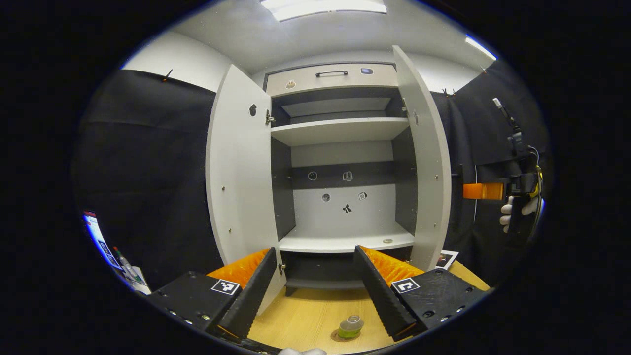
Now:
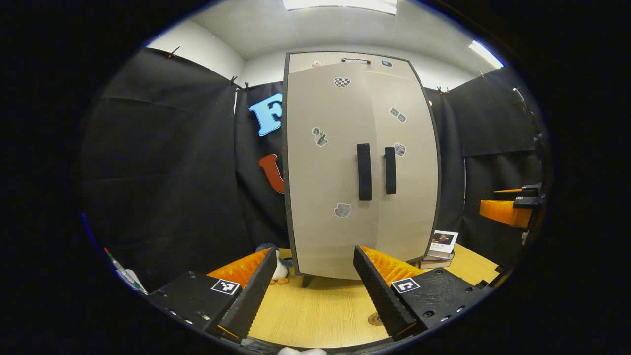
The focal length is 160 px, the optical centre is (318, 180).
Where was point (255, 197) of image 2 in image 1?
hidden
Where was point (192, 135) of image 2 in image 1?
[197, 154]
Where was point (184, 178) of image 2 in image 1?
[190, 193]
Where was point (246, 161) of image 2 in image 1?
hidden
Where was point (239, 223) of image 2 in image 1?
hidden
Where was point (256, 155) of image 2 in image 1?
hidden
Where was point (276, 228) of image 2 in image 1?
hidden
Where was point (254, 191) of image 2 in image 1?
hidden
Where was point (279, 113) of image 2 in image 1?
hidden
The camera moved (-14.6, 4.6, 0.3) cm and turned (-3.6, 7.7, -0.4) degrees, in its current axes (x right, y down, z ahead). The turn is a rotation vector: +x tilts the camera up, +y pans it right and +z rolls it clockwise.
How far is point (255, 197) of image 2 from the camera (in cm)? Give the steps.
Match in image 1: hidden, so can't triangulate
Estimated depth: about 105.1 cm
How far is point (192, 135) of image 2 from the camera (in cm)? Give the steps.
Match in image 1: (197, 154)
Lens distortion: too large to triangulate
Estimated depth: about 60.6 cm
